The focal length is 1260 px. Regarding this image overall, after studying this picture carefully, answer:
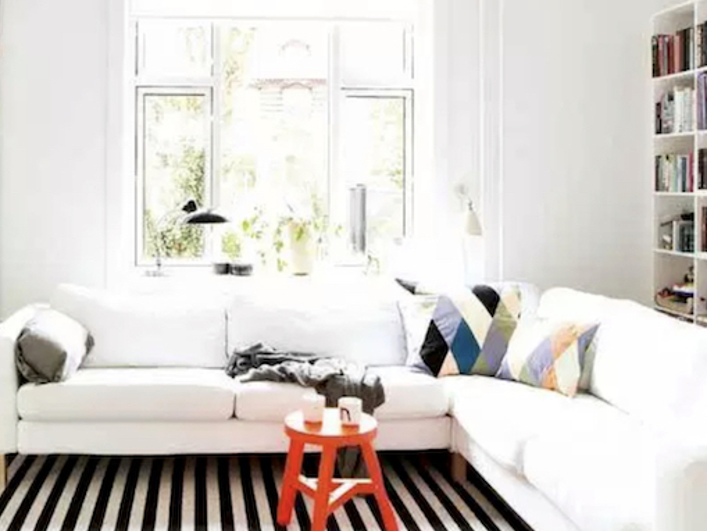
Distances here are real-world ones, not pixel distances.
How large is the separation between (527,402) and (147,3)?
3.12 meters

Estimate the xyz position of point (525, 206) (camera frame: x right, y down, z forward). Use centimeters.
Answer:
(90, -31, 653)

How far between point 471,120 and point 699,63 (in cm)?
121

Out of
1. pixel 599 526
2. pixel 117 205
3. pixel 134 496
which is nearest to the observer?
pixel 599 526

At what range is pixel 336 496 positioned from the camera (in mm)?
4066

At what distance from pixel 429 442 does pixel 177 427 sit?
1.03 meters

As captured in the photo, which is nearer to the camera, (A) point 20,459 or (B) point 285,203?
(A) point 20,459

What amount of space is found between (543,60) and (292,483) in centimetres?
307

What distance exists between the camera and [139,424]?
5.07 metres

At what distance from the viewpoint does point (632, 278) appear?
6.62m

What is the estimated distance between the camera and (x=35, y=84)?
6.39 m

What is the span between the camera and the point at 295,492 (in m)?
4.41

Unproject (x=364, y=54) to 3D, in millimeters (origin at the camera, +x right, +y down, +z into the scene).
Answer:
(61, -1110, 6715)

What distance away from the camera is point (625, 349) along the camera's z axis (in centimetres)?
471

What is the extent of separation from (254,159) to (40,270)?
1233mm

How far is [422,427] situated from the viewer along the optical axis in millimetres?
5173

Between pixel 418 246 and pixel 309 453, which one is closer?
pixel 309 453

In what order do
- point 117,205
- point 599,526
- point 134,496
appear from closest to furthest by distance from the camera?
point 599,526, point 134,496, point 117,205

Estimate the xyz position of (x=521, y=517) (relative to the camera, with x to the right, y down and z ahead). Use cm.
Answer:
(56, 85, 416)

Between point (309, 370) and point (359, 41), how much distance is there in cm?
225

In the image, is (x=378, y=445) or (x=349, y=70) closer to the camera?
(x=378, y=445)

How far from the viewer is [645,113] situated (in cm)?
657

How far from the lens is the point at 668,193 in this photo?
6271 mm
